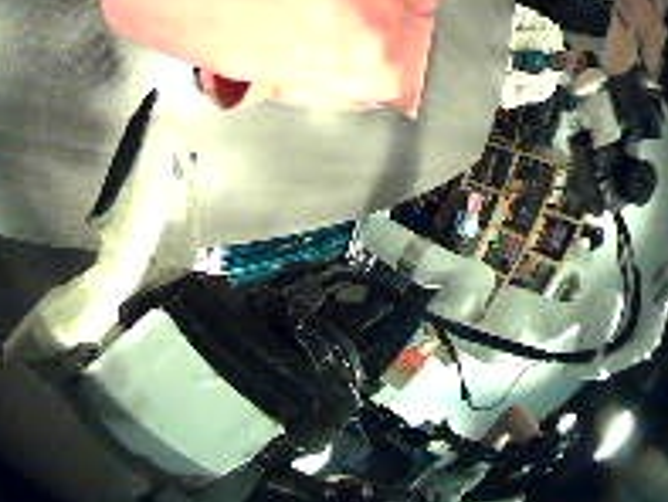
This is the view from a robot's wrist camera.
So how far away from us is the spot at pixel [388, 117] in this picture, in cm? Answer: 34.8 cm
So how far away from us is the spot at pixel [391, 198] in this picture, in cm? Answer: 49.5 cm
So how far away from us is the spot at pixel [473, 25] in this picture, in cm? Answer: 40.3 cm
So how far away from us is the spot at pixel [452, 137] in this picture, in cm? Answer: 57.7 cm
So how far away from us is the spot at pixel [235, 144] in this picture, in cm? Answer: 21.4 cm
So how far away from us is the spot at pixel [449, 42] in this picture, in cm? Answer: 36.2 cm
